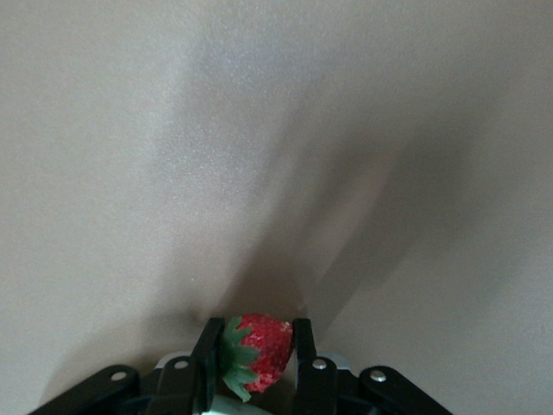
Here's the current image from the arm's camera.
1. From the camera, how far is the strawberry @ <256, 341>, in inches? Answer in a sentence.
In this image, the depth of the strawberry @ <256, 341> is roughly 5.3 in.
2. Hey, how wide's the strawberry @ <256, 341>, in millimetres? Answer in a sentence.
From the image, the width of the strawberry @ <256, 341> is estimated at 28 mm.
